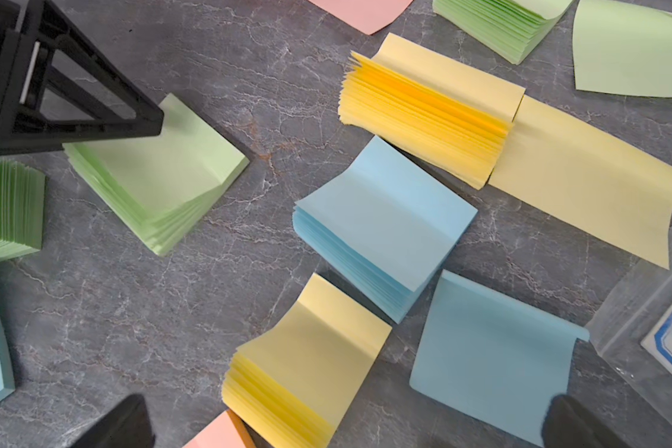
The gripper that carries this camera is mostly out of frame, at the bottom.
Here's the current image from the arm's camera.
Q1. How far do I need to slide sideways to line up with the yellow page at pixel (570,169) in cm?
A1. 14.1 right

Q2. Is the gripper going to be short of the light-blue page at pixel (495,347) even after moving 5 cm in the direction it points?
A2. Yep.

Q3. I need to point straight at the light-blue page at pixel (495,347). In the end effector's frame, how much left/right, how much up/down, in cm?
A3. 7.9 right, then 7.8 down

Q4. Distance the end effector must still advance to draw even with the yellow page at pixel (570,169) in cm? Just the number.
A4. 17.3

